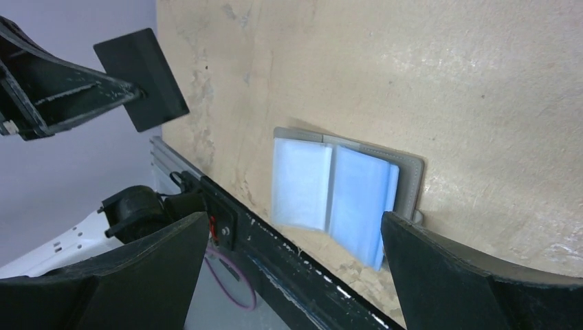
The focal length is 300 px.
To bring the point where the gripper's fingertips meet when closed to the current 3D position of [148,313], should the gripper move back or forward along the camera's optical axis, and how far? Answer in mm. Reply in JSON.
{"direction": "back", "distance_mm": 60}

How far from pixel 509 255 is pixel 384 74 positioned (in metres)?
0.16

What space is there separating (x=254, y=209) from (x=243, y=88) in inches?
6.59

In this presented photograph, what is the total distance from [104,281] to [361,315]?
0.915 feet

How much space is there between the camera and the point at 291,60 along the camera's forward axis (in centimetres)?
31.5

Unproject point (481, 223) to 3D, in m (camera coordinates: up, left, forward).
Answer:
(-0.037, -0.126, 0.202)

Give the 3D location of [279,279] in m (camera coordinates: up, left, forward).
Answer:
(-0.147, 0.023, 0.397)

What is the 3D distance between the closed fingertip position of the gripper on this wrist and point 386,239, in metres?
0.04

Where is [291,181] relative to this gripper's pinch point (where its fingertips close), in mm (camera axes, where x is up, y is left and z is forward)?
(13, 4, 153)

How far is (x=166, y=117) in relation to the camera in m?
0.29

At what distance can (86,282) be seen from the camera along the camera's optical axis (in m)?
0.06

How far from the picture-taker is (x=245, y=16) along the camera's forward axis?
36.5 centimetres

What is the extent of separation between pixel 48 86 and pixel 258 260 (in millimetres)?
312

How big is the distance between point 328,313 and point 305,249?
0.07 metres

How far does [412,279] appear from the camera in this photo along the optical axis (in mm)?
108

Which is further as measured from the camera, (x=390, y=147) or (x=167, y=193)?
(x=167, y=193)

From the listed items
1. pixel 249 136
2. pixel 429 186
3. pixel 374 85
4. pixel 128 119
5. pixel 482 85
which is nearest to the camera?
pixel 482 85

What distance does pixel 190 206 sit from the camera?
0.48m

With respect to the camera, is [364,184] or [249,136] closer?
[364,184]

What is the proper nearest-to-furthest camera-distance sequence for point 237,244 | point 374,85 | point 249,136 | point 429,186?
point 429,186 < point 374,85 < point 249,136 < point 237,244

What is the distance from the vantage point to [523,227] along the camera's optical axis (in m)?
0.18

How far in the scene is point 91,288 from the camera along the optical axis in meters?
0.06

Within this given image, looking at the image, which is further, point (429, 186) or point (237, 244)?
point (237, 244)

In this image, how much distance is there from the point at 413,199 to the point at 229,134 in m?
0.29

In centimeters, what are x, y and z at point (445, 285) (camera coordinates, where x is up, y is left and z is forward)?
(-3.3, -4.2, 8.3)

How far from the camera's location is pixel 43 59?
244 millimetres

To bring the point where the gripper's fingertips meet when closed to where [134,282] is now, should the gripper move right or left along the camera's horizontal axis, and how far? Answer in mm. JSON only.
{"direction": "left", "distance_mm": 42}
